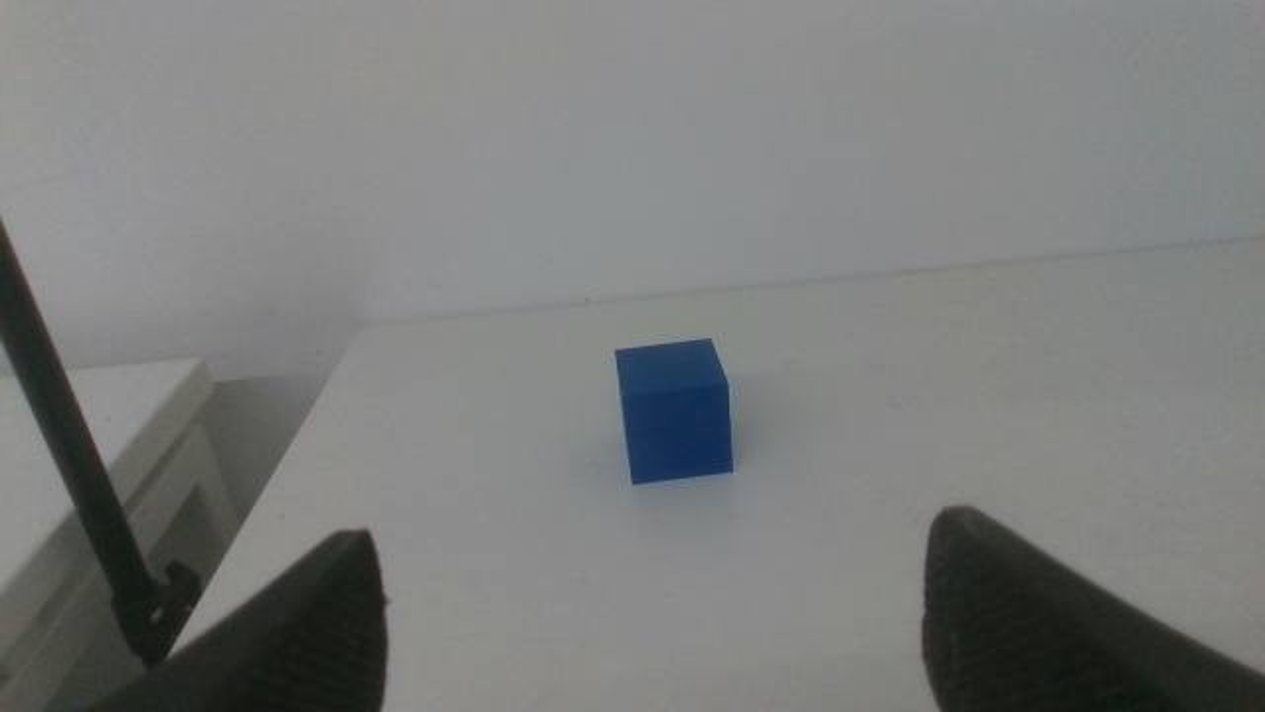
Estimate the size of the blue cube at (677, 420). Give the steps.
Actual span ≈ 6.5 cm
Edge pixels: (668, 345), (684, 477)
Span in the image = sqrt((684 - 668)^2 + (477 - 345)^2) = 133 px
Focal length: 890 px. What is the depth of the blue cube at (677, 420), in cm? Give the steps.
Distance from the camera = focal length * actual span / span in the image = 890 * 6.5 / 133 = 43.5 cm
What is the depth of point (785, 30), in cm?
56.6
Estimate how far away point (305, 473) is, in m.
0.484
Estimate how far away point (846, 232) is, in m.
0.628
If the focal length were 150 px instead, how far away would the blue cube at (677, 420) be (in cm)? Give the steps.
Distance from the camera = focal length * actual span / span in the image = 150 * 6.5 / 133 = 7.3 cm
